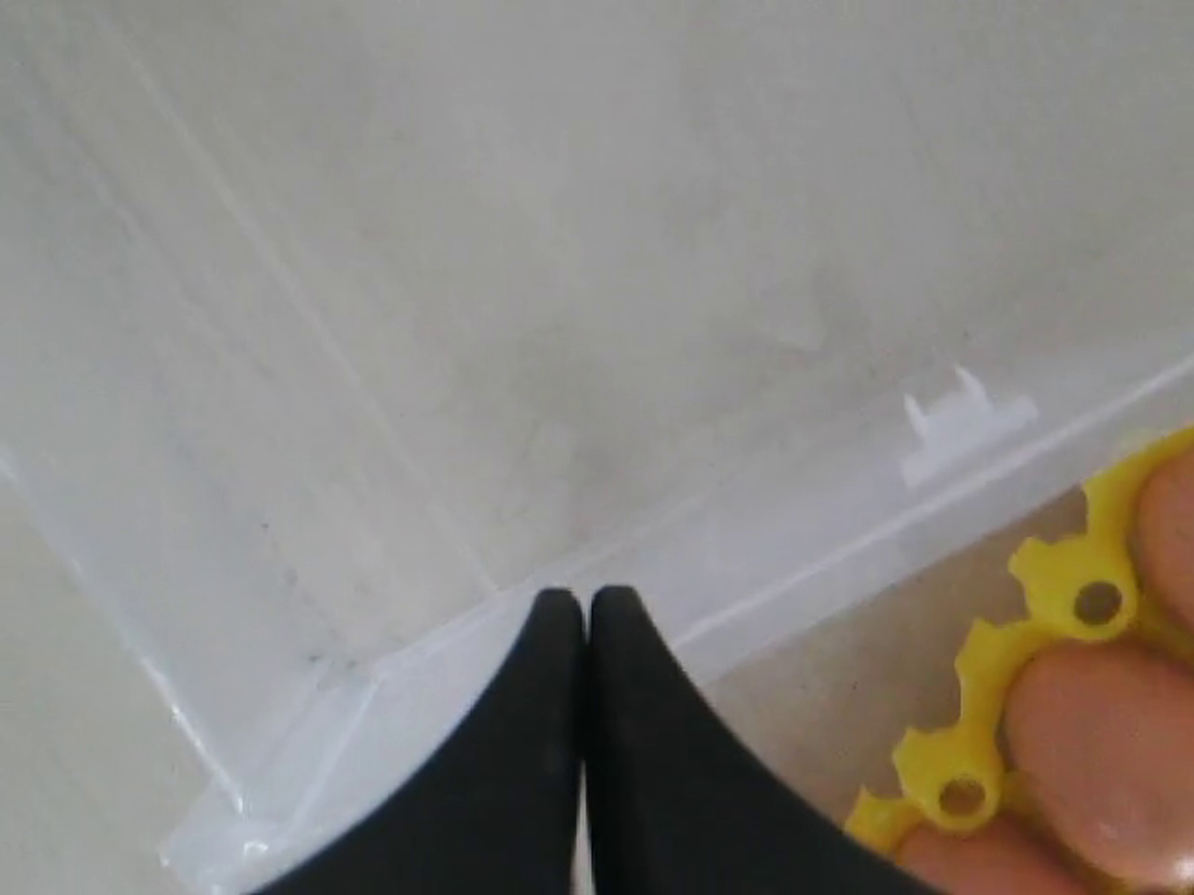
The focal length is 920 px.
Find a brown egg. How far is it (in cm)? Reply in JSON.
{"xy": [1000, 858], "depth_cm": 19.2}
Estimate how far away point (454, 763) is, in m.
0.078
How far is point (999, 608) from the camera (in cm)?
21.6
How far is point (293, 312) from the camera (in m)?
0.217
